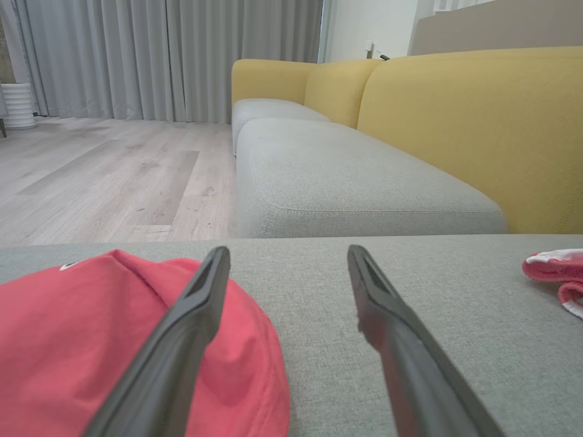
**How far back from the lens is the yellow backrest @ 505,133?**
around 71.6cm

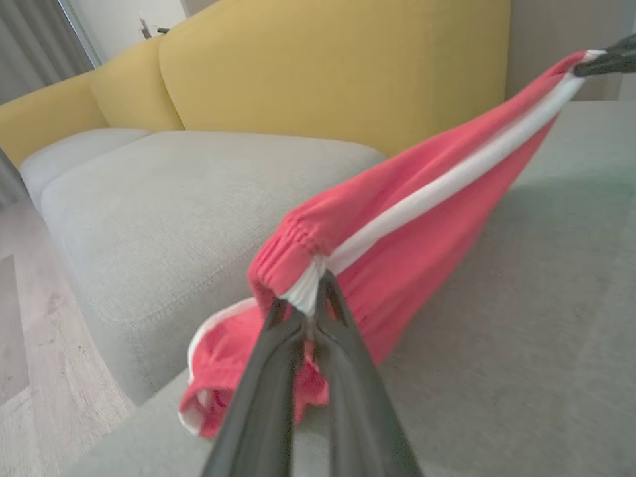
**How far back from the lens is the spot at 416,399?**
around 17.3cm

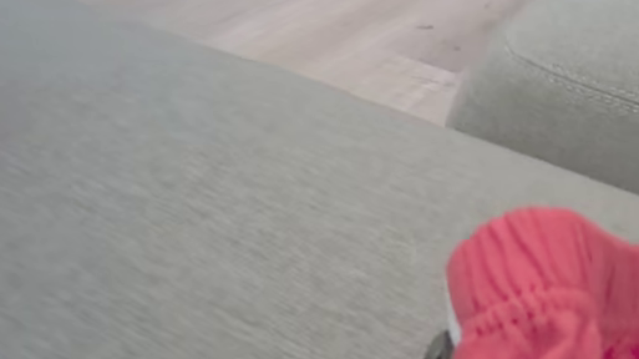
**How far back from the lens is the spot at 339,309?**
around 16.1cm

